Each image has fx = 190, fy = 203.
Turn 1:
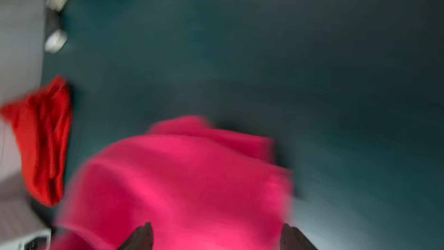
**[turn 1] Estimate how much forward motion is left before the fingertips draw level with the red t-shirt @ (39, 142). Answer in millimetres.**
261

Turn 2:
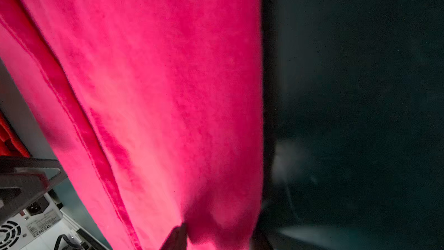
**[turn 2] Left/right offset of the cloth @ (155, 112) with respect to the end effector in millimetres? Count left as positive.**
+23

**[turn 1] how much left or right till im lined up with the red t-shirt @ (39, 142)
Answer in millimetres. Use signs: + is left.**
+337

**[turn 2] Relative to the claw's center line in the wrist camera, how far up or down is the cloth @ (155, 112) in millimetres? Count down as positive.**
-59

